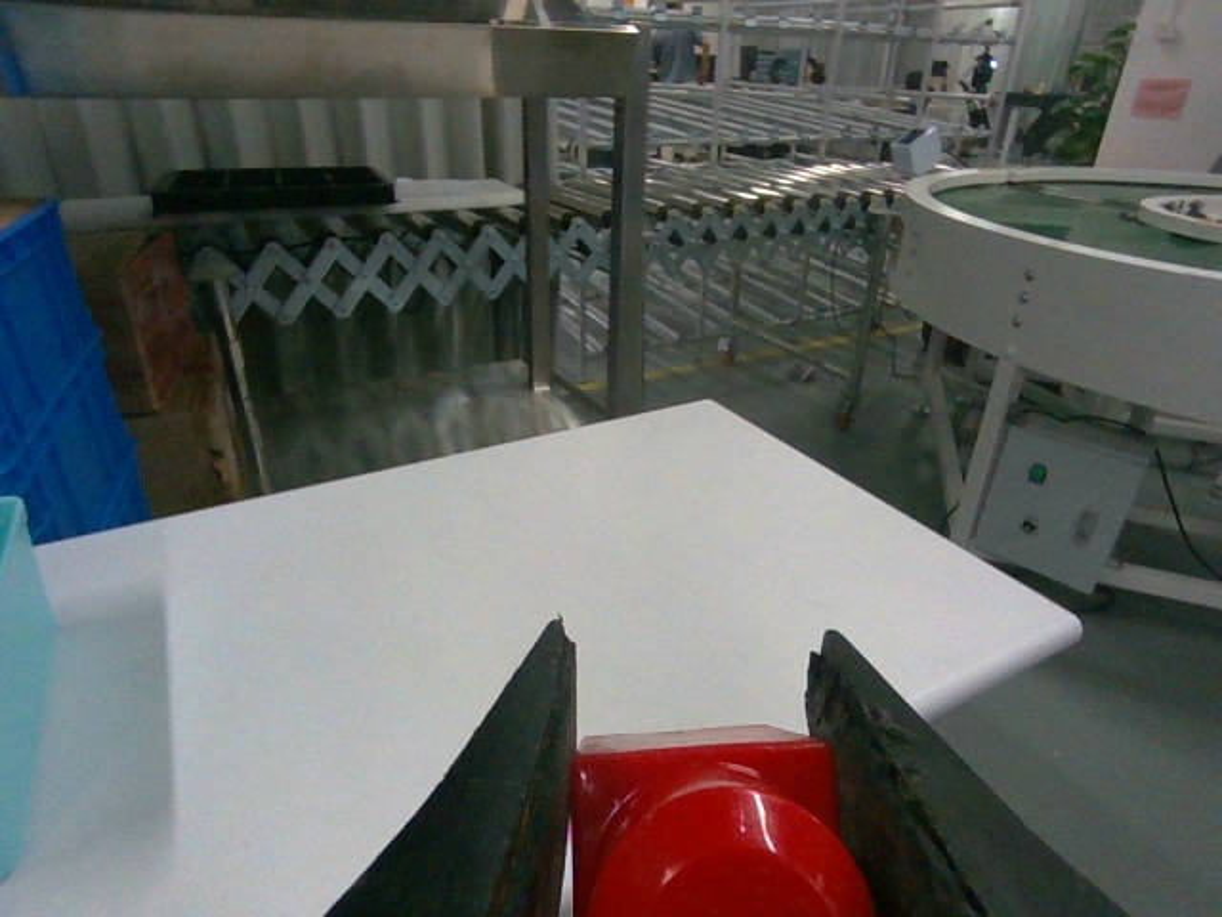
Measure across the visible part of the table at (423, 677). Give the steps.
Real span: about 67.1 cm
Edges: (39, 761), (972, 558)
Span in the image = sqrt((972 - 39)^2 + (761 - 558)^2) = 955 px
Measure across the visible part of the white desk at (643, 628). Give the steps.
Real span: about 67.1 cm
Edges: (39, 761), (972, 557)
Span in the image = sqrt((972 - 39)^2 + (761 - 557)^2) = 955 px
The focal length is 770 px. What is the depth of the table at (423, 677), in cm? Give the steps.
Distance = focal length * real span / span in the image = 770 * 67.1 / 955 = 54.1 cm
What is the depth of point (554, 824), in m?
0.068
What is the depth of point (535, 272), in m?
1.497
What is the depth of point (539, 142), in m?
1.406
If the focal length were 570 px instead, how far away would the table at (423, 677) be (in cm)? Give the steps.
Distance = focal length * real span / span in the image = 570 * 67.1 / 955 = 40.0 cm
